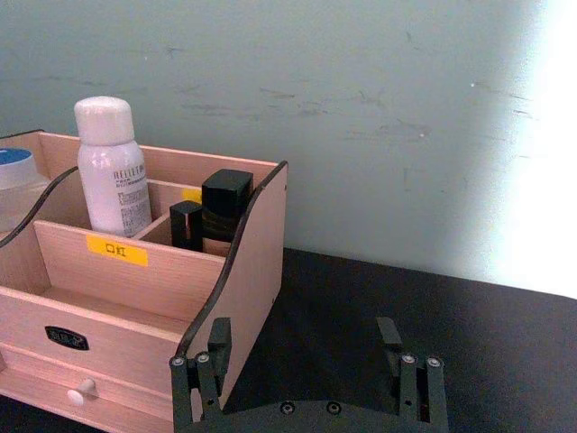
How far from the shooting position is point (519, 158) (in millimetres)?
351

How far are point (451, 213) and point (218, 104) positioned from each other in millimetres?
289

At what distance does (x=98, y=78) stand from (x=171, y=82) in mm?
100

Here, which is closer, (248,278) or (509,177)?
(248,278)

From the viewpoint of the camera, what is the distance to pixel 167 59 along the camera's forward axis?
0.399 metres

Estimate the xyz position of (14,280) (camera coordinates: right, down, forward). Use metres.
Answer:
(-0.198, 0.046, 0.256)

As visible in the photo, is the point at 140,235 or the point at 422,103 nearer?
the point at 140,235

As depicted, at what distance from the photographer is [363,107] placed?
369 mm

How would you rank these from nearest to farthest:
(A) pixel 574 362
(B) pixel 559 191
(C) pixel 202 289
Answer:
(C) pixel 202 289
(A) pixel 574 362
(B) pixel 559 191

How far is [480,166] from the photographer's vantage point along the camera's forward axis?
364 millimetres

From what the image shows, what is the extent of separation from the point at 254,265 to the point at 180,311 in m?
0.063

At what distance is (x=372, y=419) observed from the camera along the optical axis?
0.098 metres

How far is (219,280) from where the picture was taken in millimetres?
211

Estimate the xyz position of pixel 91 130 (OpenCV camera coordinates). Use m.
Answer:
(-0.129, -0.057, 0.233)

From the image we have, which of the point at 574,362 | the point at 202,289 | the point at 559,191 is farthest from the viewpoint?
the point at 559,191

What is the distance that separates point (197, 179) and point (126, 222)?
9.3 cm

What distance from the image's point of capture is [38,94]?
46.1cm

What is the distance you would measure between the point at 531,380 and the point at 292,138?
31.4 centimetres

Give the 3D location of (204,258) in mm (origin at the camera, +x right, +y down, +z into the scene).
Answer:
(-53, 27, 231)

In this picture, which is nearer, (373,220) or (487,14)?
(487,14)

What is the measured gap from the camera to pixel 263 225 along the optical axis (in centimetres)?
27.3

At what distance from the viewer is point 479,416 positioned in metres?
0.251

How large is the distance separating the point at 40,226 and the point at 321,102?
0.921ft
